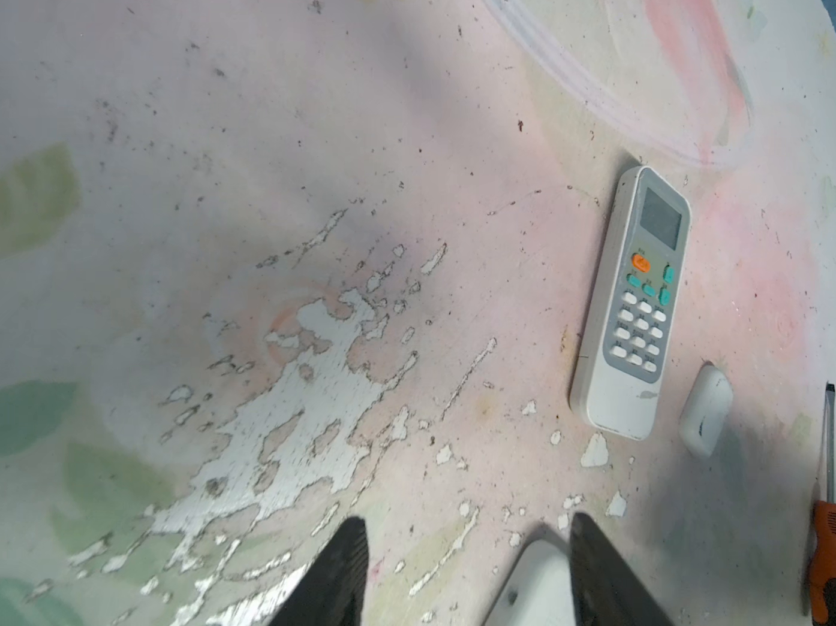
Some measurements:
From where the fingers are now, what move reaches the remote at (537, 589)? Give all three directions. right by 36 mm; down by 110 mm; forward by 50 mm
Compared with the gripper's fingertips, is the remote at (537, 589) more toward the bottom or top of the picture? bottom
